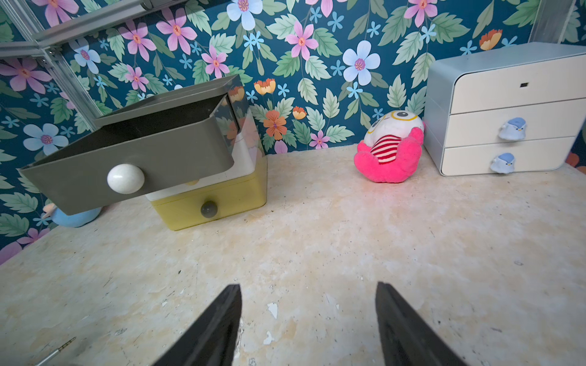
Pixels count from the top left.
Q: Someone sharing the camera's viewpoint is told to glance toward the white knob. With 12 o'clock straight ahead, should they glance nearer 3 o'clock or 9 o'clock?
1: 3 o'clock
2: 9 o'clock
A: 2
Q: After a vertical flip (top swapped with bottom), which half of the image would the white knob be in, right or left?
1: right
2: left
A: 2
